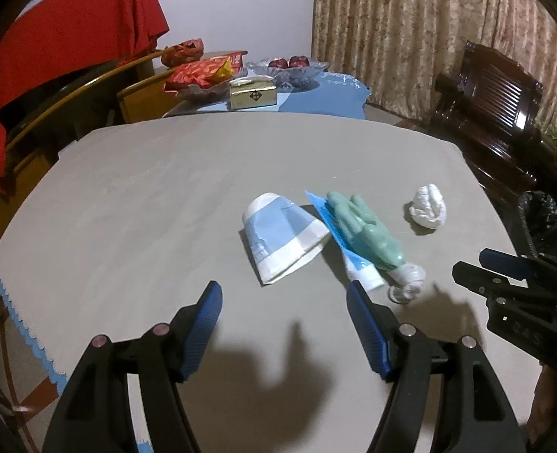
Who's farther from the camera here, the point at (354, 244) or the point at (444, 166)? the point at (444, 166)
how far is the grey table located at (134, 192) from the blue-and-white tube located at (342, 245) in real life ~334 millimetres
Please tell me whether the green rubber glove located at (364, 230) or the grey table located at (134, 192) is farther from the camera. the grey table
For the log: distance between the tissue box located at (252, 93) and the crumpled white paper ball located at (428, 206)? ~464 millimetres
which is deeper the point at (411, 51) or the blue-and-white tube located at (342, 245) the point at (411, 51)
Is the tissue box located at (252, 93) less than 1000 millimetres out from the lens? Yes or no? yes
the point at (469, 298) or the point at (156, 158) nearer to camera the point at (469, 298)
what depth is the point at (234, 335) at ~186 millimetres
